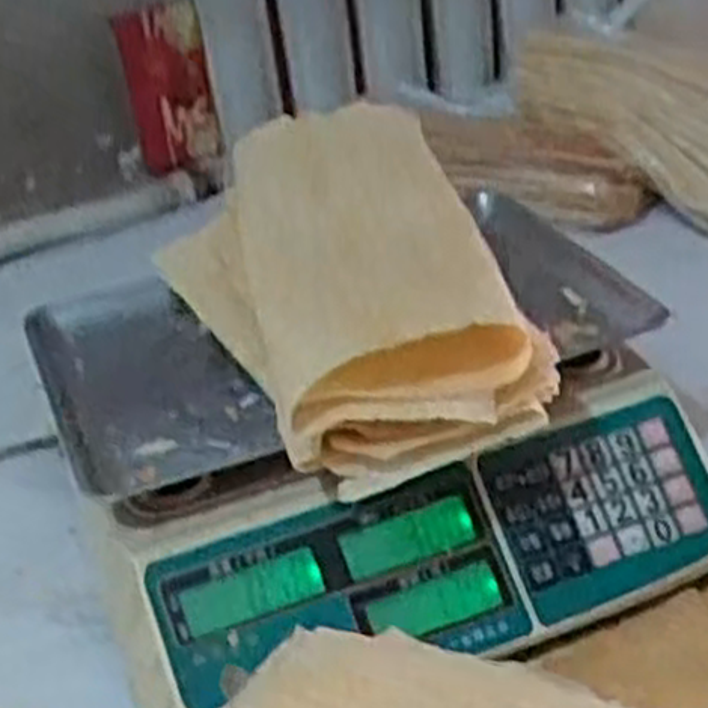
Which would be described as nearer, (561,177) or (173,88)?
(561,177)

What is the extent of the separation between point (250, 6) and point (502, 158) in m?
0.298

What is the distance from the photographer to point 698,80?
1.036m

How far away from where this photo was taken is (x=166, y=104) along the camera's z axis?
1.215 m

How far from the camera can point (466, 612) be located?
1.959ft

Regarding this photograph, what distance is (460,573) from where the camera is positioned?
60.4cm

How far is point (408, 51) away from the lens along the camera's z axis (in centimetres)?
123.2

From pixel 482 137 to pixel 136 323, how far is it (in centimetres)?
45.6

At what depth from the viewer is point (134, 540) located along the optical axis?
597 millimetres

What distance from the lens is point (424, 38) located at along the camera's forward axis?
1.245m

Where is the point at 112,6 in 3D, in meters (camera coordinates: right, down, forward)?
(-0.220, -0.316, 1.142)

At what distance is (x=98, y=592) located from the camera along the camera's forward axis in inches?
27.14

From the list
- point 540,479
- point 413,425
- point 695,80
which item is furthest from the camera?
point 695,80

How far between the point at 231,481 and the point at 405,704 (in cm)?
15.2

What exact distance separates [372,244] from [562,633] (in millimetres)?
226

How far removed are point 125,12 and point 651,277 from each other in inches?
22.16

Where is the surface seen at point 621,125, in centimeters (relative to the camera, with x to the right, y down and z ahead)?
(22.8, -19.4, 103.6)

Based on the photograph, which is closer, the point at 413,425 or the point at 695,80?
the point at 413,425

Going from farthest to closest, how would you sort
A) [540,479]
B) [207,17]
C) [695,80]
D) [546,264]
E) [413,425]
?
1. [207,17]
2. [695,80]
3. [546,264]
4. [540,479]
5. [413,425]

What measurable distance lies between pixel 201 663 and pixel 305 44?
0.776 meters

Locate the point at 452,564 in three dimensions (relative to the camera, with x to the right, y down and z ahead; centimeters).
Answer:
(5.0, 10.7, 60.5)

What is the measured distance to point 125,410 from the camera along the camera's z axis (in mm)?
668

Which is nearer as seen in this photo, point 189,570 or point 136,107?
point 189,570
